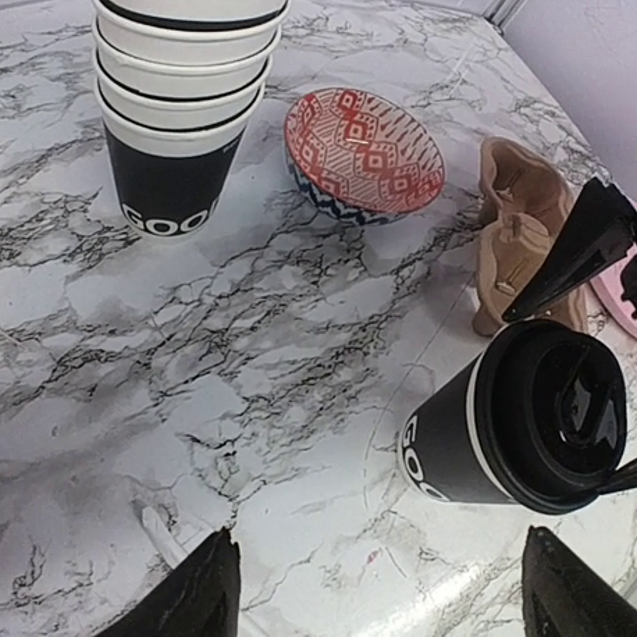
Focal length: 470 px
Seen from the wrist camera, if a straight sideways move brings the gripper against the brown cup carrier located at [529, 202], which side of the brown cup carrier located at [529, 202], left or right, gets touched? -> Left.
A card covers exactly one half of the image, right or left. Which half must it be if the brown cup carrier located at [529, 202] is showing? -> Left.
